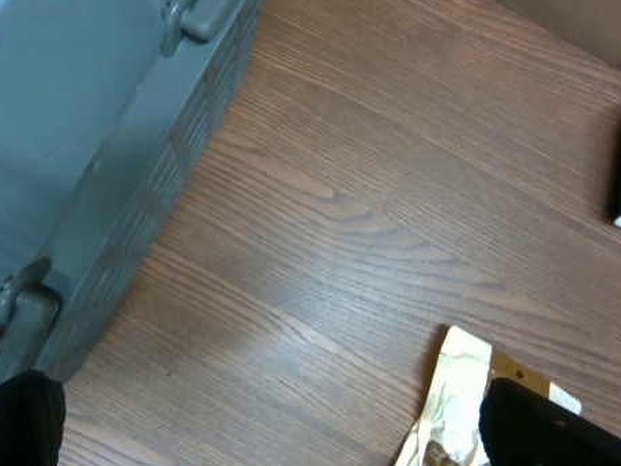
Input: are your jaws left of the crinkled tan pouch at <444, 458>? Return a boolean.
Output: true
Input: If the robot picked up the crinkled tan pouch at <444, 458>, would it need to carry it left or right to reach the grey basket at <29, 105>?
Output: left
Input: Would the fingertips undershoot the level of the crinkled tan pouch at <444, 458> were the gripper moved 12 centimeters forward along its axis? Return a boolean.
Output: true
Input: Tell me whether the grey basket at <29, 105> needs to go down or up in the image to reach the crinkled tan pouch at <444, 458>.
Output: down
